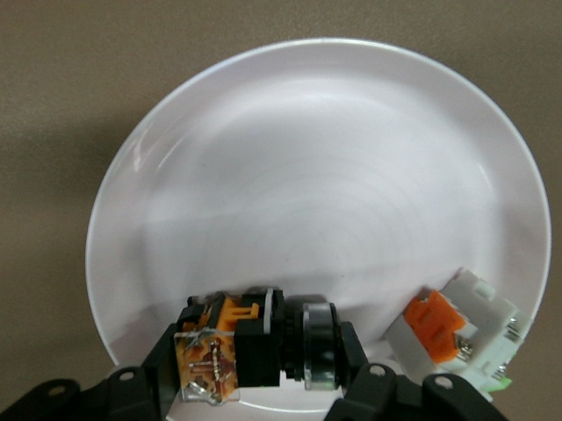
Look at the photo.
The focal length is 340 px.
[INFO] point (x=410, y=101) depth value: 0.128 m
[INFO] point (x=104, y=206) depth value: 0.123 m
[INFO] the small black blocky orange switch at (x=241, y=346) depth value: 0.128 m
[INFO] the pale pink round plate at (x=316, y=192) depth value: 0.143 m
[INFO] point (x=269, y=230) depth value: 0.147 m
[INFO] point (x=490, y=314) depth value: 0.133 m
